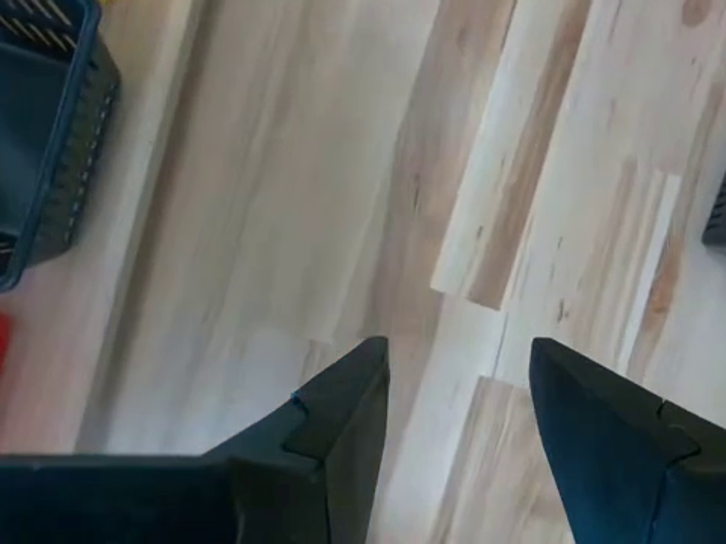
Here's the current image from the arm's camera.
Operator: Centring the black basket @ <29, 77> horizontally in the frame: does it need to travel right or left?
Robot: right
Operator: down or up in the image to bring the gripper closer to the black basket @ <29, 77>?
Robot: up
